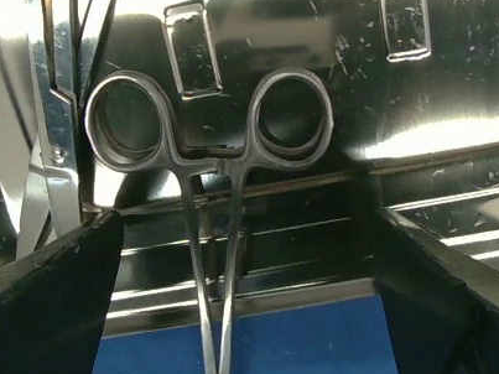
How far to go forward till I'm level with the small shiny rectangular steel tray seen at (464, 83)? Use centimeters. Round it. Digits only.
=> 2
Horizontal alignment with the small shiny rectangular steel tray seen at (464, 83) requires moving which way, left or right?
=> right
